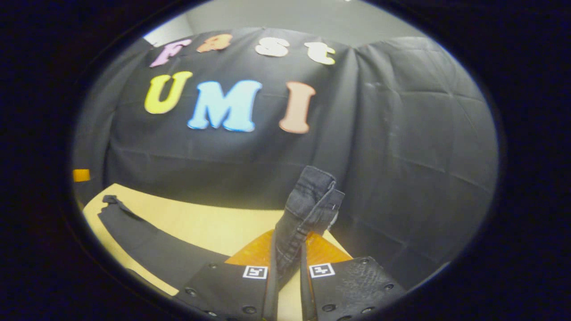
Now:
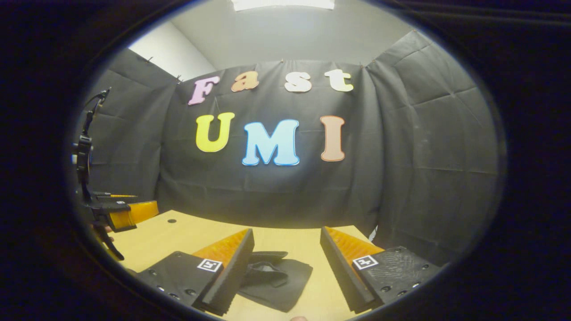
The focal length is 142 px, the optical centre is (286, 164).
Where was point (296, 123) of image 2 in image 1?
[258, 85]
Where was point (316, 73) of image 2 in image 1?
[297, 43]
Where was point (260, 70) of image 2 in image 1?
[236, 34]
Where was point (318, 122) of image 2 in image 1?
[284, 87]
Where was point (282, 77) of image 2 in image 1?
[256, 41]
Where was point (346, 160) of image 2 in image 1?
[310, 134]
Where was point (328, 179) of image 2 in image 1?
[284, 152]
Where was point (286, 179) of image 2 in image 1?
[236, 148]
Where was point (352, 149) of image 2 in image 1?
[318, 122]
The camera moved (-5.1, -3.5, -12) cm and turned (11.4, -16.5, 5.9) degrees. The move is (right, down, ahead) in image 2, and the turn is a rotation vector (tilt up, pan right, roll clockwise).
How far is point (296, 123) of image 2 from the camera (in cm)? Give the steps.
In image 1: (258, 85)
Lens distortion: too large to triangulate
Depth ≈ 83.5 cm
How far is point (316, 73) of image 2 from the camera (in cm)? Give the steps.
In image 1: (297, 43)
Lens distortion: too large to triangulate
Depth ≈ 92.1 cm
